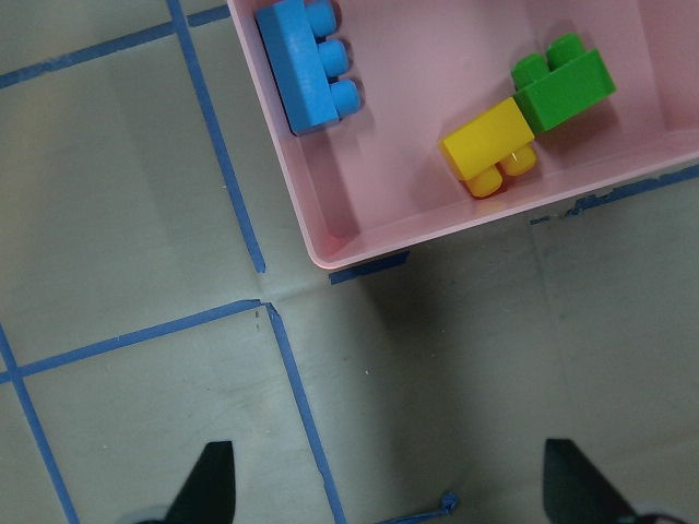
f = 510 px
What's the actual width across the yellow block at (x=496, y=139)? Measure in centimeters. Roughly is fine. Leave out the unit.
Answer:
7
Determine the distance from the green block at (x=557, y=90) to the yellow block at (x=496, y=139). Measure in centimeters. Roughly is fine. Leave out the unit.
Answer:
6
Give the depth of the green block at (x=557, y=90) relative to the camera. Measure in centimeters. Roughly is fine. Leave out the unit.
Answer:
39
